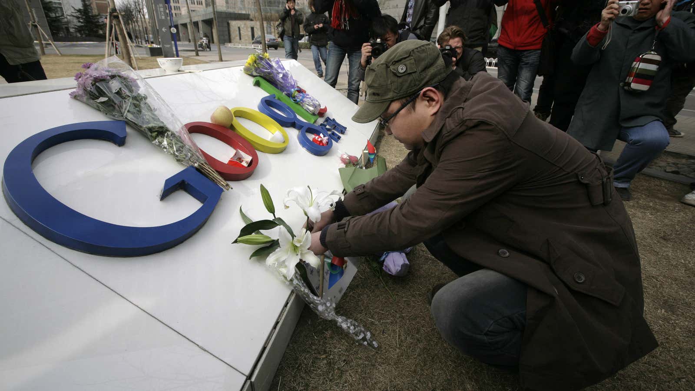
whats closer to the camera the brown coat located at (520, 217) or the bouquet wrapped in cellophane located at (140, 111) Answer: the brown coat
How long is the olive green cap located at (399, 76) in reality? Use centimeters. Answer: 24.1 centimeters
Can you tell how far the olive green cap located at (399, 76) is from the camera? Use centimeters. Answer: 85.0 centimeters
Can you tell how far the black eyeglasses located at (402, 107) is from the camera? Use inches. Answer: 34.8 inches
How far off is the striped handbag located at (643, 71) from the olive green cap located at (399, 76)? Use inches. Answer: 50.5 inches
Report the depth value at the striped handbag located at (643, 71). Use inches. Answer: 60.4 inches
